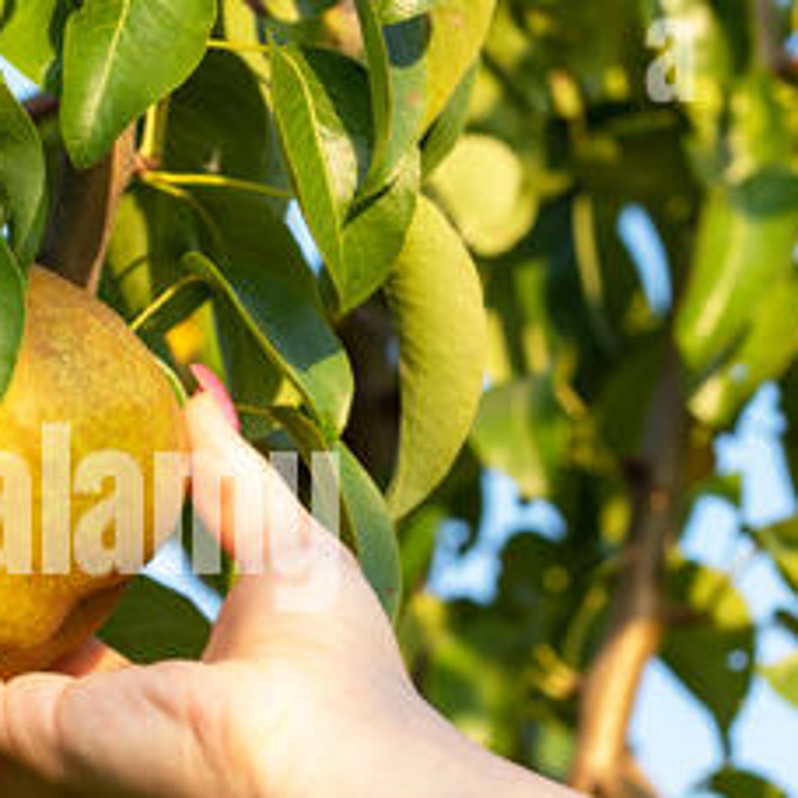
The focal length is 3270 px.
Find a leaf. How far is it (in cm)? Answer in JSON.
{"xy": [435, 355], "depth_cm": 74.8}
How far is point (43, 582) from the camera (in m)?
0.66
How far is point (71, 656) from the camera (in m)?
0.69
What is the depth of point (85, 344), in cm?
66.2
